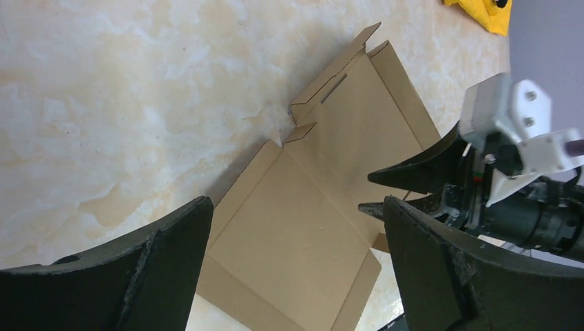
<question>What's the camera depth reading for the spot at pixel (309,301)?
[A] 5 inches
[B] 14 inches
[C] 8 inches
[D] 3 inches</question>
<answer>B</answer>
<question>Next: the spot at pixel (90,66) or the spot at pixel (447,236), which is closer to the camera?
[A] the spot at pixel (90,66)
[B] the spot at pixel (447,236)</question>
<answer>B</answer>
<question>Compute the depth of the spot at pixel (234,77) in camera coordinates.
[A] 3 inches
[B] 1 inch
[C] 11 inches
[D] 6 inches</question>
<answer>C</answer>
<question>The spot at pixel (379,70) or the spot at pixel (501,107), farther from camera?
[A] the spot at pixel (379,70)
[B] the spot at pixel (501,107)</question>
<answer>A</answer>
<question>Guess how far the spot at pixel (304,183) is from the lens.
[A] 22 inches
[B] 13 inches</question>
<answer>B</answer>
